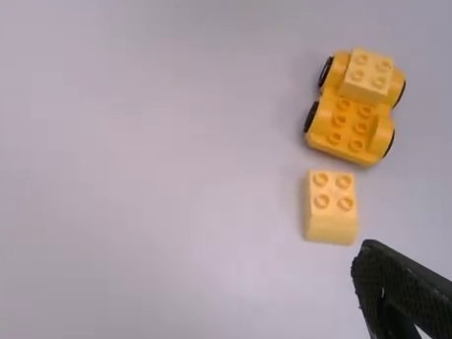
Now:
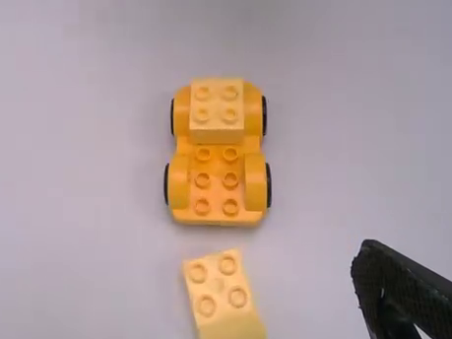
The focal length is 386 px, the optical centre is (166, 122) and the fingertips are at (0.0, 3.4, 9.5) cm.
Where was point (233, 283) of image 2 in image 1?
[345, 194]
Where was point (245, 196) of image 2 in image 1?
[370, 143]
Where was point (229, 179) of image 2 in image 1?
[360, 128]
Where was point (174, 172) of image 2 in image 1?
[321, 110]
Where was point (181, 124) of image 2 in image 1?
[333, 78]
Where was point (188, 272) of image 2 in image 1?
[313, 177]
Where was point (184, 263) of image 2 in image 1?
[311, 171]
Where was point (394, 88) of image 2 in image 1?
out of view
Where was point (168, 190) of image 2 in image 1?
[314, 119]
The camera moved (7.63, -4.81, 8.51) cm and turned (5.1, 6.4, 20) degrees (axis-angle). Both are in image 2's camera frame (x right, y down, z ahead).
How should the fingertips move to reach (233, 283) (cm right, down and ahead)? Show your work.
Match in image 1: (345, 194)
Lens distortion: small
Corrected for the turn = (345, 194) rotated by (-5.1, -6.4, -20) degrees = (317, 169)
Parallax in y = 169 - 283 = -114 px
Pixels from centre = 169 - 122 = 47 px
Depth = (focal length * move down - pixels from centre * move ahead) / parallax = (386 * (-4.81) - 47 * 8.51) / (-114) = (-1856.66 - 399.97) / (-114) = -2256.63 / (-114) = 19.8 cm
Right of the camera ≈ 3.5 cm
Down from the camera ≈ 8.4 cm
Offset = (right, down, depth) - fingertips = (3.5, 8.4, 19.8) - (0.0, 3.4, 9.5) = (3.5, 5.0, 10.3) cm
Between the fingers? no
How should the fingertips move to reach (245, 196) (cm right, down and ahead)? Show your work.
Match in image 1: (370, 143)
Lens distortion: small
Corrected for the turn = (370, 143) rotated by (-5.1, -6.4, -20) degrees = (320, 114)
Parallax in y = 114 - 196 = -82 px
Pixels from centre = 114 - 122 = -8 px
Depth = (focal length * move down - pixels from centre * move ahead) / parallax = (386 * (-4.81) - (-8) * 8.51) / (-82) = (-1856.66 - (-68.08)) / (-82) = -1788.58 / (-82) = 21.8 cm
Right of the camera = (x - centre x) * depth / focal length = (245 - 166) * 21.8 / 386 = 4.5 cm
Down from the camera = (y - centre y) * depth / focal length = (196 - 122) * 21.8 / 386 = 4.2 cm
Offset = (right, down, depth) - fingertips = (4.5, 4.2, 21.8) - (0.0, 3.4, 9.5) = (4.5, 0.8, 12.3) cm
Between the fingers? no
